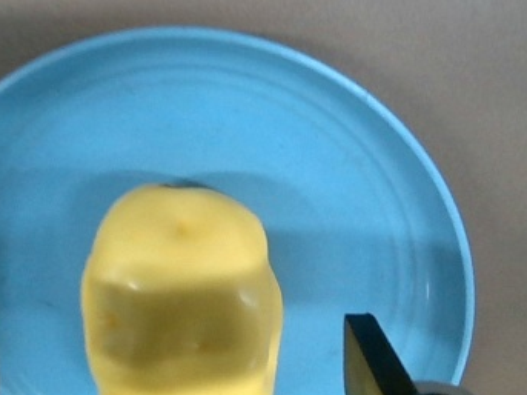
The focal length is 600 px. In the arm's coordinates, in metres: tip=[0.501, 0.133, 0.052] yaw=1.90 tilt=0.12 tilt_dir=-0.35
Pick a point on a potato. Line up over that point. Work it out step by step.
Potato: pixel (182, 345)
Going straight down, the gripper lands at: (175, 325)
Error right in the image ≈ 0.001 m
Error up in the image ≈ -0.006 m
Image right, in the arm's axes = (cos(yaw), sin(yaw)) = (cos(1.90), sin(1.90)) = (-0.323, 0.946)
Image up, in the arm's axes = (-sin(yaw), cos(yaw)) = (-0.946, -0.323)
Move = error right × image right + error up × image up = 0.001 × (-0.323, 0.946) + (-0.006) × (-0.946, -0.323) = (0.005, 0.003) m
Goal = tip + move = (0.501, 0.133) + (0.005, 0.003) = (0.506, 0.136) m
Length of the move = √(0.005² + 0.003²) = 0.006 m
Lined up before the move (within 0.02 m)? 0.006 < 0.02, so yes
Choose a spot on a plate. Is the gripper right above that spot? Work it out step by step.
Plate: pixel (208, 99)
Going straight down, the gripper lands at: (175, 325)
Error right in the image ≈ 0.007 m
Error up in the image ≈ 0.059 m
Image right, in the arm's axes = (cos(yaw), sin(yaw)) = (cos(1.90), sin(1.90)) = (-0.323, 0.946)
Image up, in the arm's axes = (-sin(yaw), cos(yaw)) = (-0.946, -0.323)
Move = error right × image right + error up × image up = 0.007 × (-0.323, 0.946) + 0.059 × (-0.946, -0.323) = (-0.058, -0.012) m
Goal = tip + move = (0.501, 0.133) + (-0.058, -0.012) = (0.443, 0.121) m
Length of the move = √((-0.058)² + (-0.012)²) = 0.059 m
Lined up (within 0.02 m)? 0.059 ≥ 0.02, so no
